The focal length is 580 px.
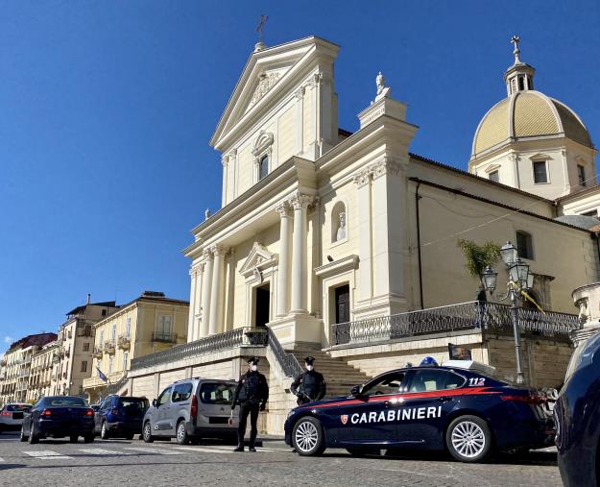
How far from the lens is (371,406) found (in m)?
9.00

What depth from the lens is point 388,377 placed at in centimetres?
930

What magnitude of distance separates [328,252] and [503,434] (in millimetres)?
16857

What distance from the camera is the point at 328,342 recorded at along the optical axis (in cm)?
2311

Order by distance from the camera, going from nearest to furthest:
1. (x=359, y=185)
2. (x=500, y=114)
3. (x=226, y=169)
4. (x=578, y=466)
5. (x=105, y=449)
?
(x=578, y=466) → (x=105, y=449) → (x=359, y=185) → (x=226, y=169) → (x=500, y=114)

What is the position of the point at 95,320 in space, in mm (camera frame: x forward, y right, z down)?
(71938, -25494, 9575)

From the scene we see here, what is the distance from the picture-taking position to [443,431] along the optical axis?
8.23 meters

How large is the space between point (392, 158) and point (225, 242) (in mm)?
12706

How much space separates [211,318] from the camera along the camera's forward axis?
1237 inches

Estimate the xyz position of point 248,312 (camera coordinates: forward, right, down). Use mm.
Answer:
(29781, -2676, 3568)

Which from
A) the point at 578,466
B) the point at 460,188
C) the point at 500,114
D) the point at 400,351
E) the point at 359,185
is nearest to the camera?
the point at 578,466

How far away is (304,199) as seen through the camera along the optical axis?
25234 millimetres

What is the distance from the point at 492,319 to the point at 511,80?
3831 centimetres

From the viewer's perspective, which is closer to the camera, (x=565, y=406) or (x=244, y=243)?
(x=565, y=406)

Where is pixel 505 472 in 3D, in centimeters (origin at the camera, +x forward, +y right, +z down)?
(699, 249, 277)

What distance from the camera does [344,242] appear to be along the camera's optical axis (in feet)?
77.6

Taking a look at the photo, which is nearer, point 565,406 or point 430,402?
point 565,406

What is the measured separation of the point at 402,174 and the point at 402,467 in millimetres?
16024

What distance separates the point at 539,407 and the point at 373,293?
42.9ft

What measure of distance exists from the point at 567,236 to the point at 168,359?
68.2ft

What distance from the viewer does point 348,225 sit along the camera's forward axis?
23609 millimetres

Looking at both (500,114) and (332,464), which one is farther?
(500,114)

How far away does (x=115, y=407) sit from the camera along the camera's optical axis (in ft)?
57.7
